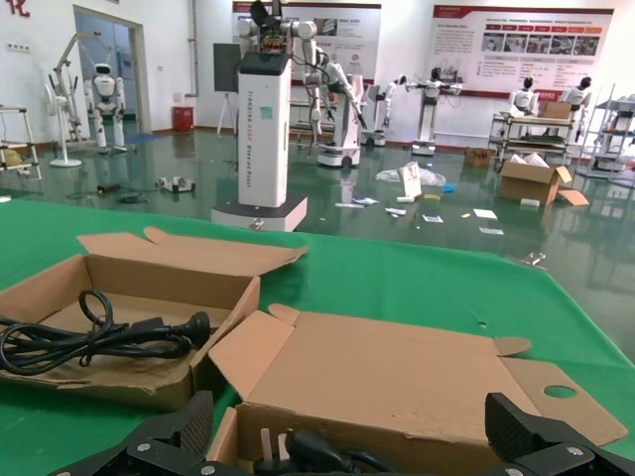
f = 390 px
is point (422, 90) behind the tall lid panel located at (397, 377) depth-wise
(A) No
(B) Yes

B

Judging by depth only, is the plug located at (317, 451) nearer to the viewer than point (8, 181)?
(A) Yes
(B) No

A

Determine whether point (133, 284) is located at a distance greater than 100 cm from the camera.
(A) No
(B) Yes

A

